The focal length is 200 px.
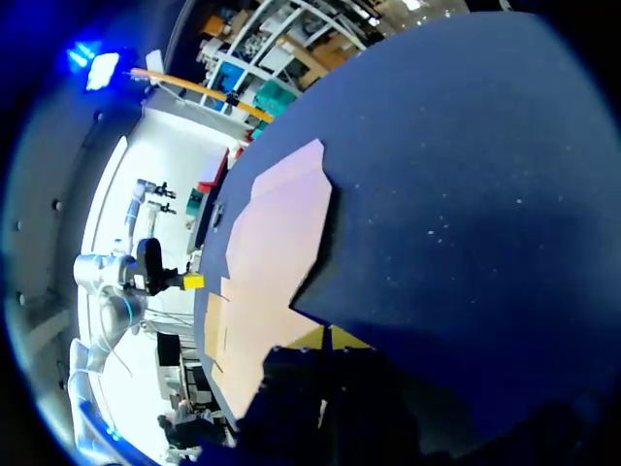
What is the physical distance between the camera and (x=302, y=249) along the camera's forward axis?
7.14 inches

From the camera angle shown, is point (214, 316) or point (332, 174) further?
point (214, 316)

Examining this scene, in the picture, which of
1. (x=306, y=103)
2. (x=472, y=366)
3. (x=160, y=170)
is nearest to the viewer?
(x=472, y=366)

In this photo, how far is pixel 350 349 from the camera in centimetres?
8.2

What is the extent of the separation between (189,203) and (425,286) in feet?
7.757

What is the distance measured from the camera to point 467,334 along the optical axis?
7.2 cm

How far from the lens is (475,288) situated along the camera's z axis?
2.98 inches

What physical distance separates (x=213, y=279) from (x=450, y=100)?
1.776ft

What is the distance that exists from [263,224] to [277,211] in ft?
0.125

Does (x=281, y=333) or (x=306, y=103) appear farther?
(x=306, y=103)

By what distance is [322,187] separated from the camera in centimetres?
18.2

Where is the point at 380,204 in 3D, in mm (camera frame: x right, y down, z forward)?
(38, -30, 132)

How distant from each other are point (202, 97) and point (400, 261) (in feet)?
12.588

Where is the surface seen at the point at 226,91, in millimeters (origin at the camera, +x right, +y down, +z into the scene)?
(-1519, -2434, 2161)

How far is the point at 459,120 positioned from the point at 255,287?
26.6cm

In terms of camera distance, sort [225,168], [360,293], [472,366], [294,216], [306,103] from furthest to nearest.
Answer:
[225,168]
[306,103]
[294,216]
[360,293]
[472,366]

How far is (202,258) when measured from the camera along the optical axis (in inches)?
26.55

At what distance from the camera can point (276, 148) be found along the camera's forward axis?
0.339 meters

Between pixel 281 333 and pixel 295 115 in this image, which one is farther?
pixel 295 115

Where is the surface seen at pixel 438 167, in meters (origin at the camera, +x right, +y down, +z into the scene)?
(0.070, -0.050, 0.104)

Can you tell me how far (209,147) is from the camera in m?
2.679

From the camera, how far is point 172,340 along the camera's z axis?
1.441 metres

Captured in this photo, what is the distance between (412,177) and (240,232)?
0.308 meters
